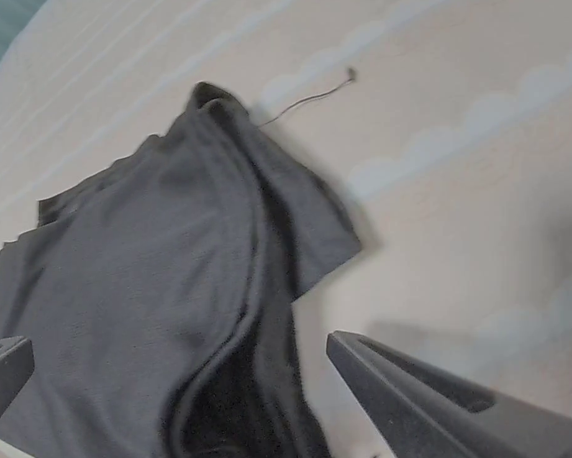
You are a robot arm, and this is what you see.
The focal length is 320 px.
How far away from the viewer does point (x=400, y=53) sit? (Unit: cm)
15.3 centimetres
how far is it point (x=143, y=7) to point (x=400, y=53)
(Unit: cm)
32.7 centimetres
Give an estimate of the distance between point (x=214, y=8) and point (x=38, y=99). (Unit: cm)
38.3 centimetres
I'd like to know the distance between point (x=12, y=370) and point (x=377, y=81). (Unit: cm)
18.8 centimetres
If I'm looking through this camera, how far away is point (x=214, y=8)? (Unit: cm)
23.6 centimetres
